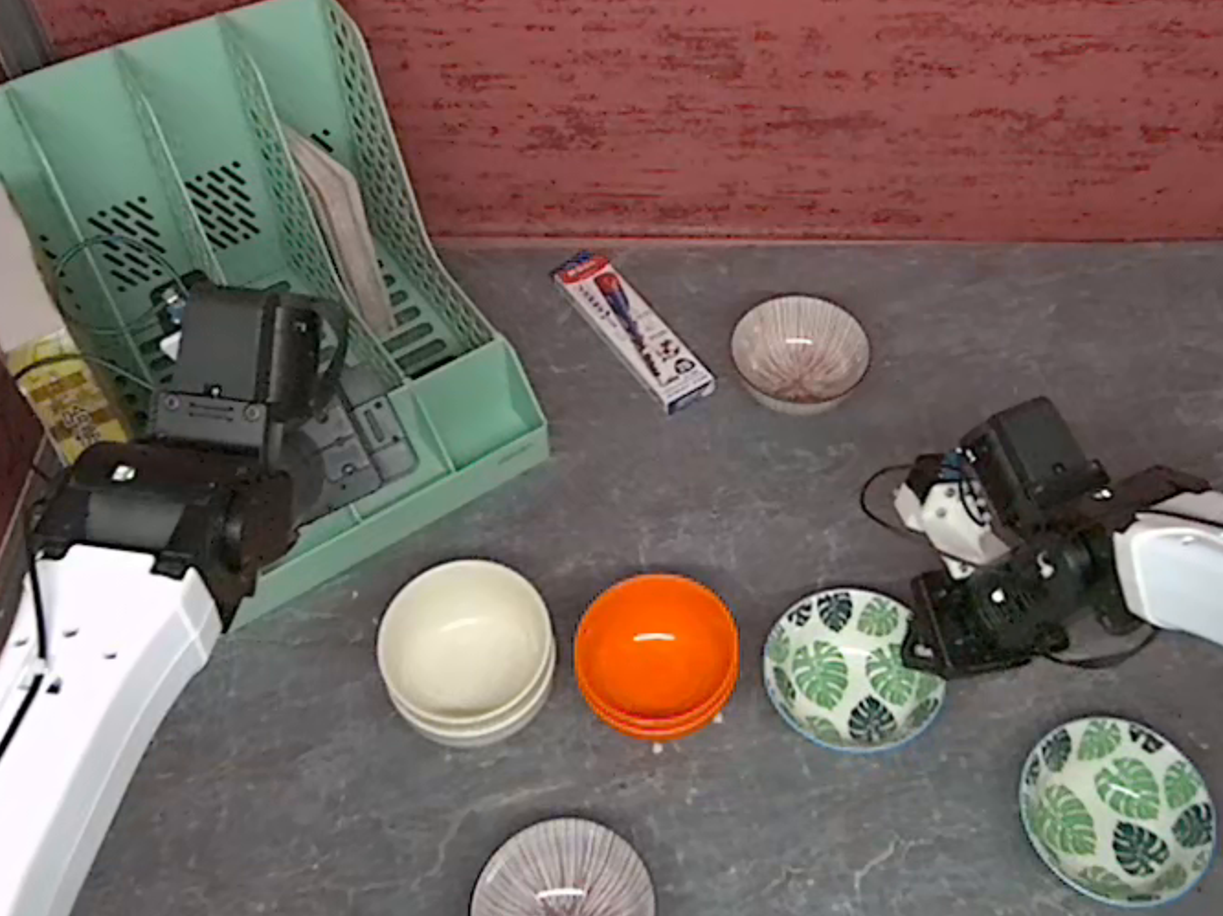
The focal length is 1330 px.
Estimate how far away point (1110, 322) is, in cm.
118.4
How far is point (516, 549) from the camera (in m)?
1.032
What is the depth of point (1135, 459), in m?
1.095
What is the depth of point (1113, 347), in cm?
117.1
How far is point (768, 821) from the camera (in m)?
0.897
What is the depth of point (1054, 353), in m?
1.164
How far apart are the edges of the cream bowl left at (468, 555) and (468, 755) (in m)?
0.131
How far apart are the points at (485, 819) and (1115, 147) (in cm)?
77.7
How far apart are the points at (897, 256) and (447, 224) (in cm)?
42.5
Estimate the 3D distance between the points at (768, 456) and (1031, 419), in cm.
33.2
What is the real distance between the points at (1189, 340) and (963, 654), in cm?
47.9
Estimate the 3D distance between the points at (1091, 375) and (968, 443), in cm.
38.2
